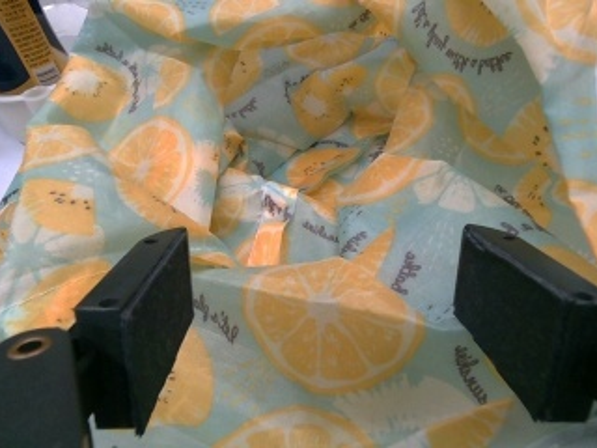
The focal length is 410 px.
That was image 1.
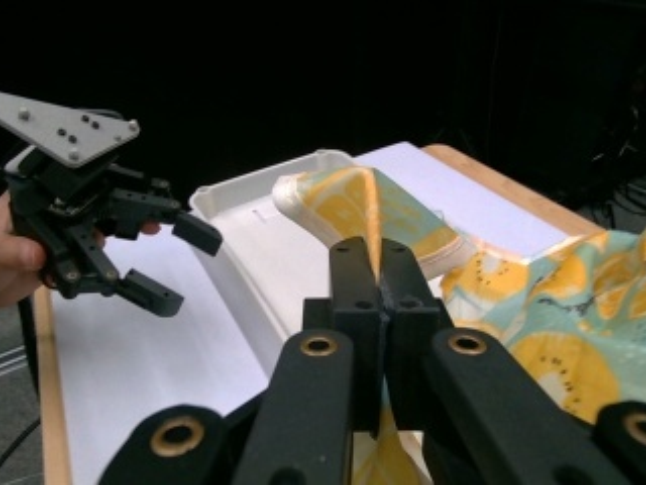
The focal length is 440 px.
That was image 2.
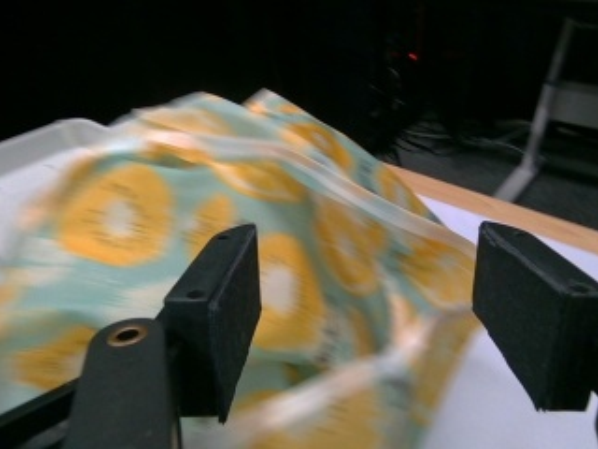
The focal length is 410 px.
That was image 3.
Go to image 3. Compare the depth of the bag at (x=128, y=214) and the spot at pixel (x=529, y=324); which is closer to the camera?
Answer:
the spot at pixel (x=529, y=324)
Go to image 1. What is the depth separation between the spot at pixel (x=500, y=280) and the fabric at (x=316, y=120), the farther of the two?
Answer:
~16.6 cm
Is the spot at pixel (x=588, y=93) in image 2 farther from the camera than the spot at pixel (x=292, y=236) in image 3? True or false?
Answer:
true
